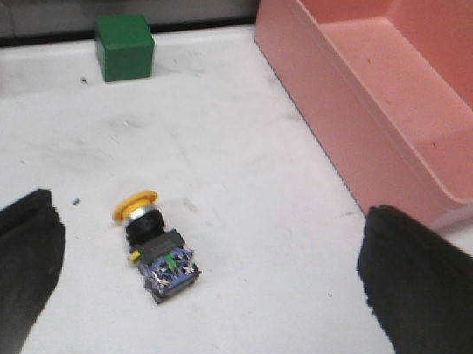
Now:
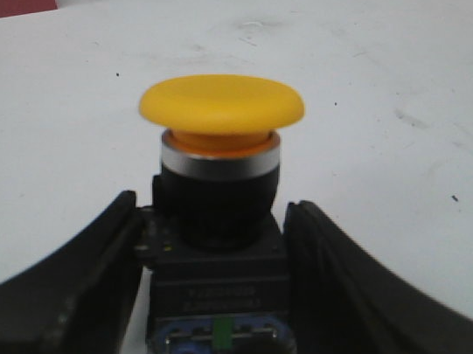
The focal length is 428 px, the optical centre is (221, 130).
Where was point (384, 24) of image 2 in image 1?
[206, 130]
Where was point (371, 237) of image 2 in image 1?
[139, 277]
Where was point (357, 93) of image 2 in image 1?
[167, 184]
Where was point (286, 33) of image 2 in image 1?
[141, 133]
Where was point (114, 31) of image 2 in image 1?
[27, 124]
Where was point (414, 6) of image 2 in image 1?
[232, 115]
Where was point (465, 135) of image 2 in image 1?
[215, 218]
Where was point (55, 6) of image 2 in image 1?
out of view
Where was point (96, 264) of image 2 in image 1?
on the gripper
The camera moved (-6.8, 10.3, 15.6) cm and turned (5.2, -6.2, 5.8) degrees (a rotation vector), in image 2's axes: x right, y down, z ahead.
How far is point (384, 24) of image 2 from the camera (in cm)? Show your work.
In image 1: (206, 130)
Lens distortion: small
Without the rotation = (206, 130) rotated by (-5.2, 6.2, -5.8) degrees = (254, 168)
Shift in y = 168 - 24 = 144 px
Pixels from centre = 168 - 130 = 38 px
Depth = (focal length * move down - pixels from centre * move ahead) / shift = (428 * 10.3 - 38 * 15.6) / 144 = (4408.4 - 592.8) / 144 = 3815.6 / 144 = 26.5 cm
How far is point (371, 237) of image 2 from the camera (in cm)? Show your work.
In image 1: (139, 277)
Lens distortion: small
Without the rotation = (139, 277) rotated by (-5.2, 6.2, -5.8) degrees = (202, 325)
Shift in x = 202 - 371 = -169 px
Pixels from centre = 202 - 221 = -19 px
Depth = (focal length * move right - pixels from centre * move ahead) / shift = (428 * (-6.8) - (-19) * 15.6) / (-169) = (-2910.4 - (-296.4)) / (-169) = -2614 / (-169) = 15.5 cm
